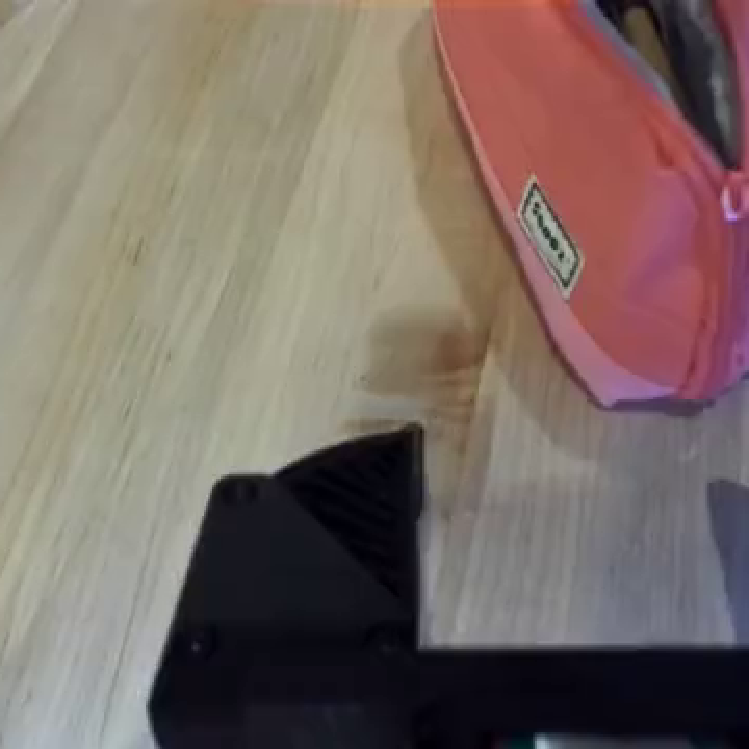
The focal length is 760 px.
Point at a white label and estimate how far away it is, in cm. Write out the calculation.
Pixel: (541, 225)
Edge pixels: (524, 194), (576, 282)
Size in pixels = sqrt((576 - 524)^2 + (282 - 194)^2) = 102 px
True size ≈ 3.1 cm
Distance = focal length * true size / size in pixels = 760 * 3.1 / 102 = 23.1 cm
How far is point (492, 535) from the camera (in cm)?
25.3
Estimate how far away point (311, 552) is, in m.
0.140
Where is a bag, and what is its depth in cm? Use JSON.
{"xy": [660, 236], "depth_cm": 19.5}
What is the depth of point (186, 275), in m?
0.299
